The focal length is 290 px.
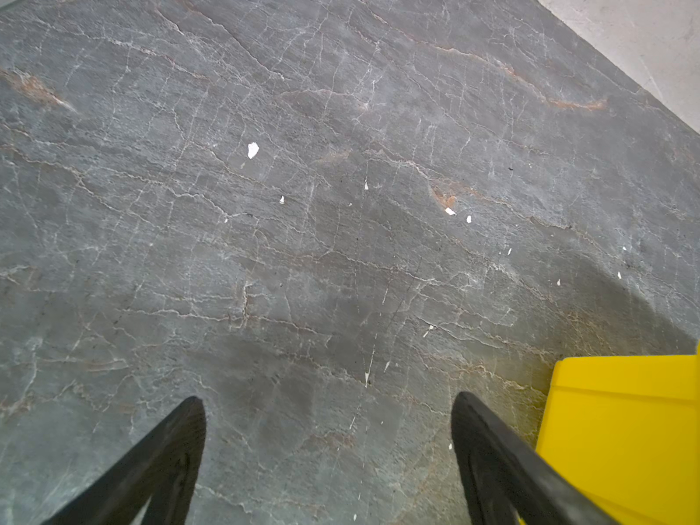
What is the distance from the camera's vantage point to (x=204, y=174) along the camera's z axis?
0.517 feet

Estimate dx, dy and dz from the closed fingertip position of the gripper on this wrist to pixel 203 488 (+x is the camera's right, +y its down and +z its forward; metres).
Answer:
(-0.055, 0.042, 0.028)

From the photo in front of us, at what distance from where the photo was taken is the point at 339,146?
7.41 inches

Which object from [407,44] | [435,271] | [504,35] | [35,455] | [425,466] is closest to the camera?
[35,455]

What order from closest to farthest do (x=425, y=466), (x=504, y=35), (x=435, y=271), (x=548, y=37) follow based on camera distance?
1. (x=425, y=466)
2. (x=435, y=271)
3. (x=504, y=35)
4. (x=548, y=37)

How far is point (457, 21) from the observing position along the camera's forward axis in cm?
26.1

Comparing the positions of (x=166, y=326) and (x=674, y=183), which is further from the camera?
(x=674, y=183)

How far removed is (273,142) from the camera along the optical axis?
0.17m

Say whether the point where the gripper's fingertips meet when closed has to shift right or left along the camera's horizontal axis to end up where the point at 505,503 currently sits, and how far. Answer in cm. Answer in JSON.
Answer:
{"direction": "right", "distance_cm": 4.8}

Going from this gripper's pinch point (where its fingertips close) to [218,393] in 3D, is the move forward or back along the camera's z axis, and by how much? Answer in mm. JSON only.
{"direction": "forward", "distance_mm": 38}

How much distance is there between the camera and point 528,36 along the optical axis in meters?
0.28

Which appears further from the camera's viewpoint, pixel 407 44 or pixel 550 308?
pixel 407 44

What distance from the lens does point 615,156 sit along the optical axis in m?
0.27

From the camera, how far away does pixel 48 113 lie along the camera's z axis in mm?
142

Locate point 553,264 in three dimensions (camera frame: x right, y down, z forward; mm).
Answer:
(138, 1, 212)

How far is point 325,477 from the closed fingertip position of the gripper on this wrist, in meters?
0.06

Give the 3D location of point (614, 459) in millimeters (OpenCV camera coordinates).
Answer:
(111, 78, 136)

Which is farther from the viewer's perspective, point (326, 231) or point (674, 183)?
point (674, 183)

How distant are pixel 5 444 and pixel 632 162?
1.447 feet

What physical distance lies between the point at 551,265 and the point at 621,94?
0.729 ft

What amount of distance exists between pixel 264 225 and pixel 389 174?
8.7 centimetres

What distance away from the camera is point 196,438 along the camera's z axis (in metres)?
0.09

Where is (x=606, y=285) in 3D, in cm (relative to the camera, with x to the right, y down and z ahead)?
(17.9, 1.5, 22.1)

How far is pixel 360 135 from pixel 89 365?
185mm

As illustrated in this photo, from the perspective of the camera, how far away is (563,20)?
1.023ft

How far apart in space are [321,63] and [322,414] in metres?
0.21

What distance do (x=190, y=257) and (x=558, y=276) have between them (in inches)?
9.14
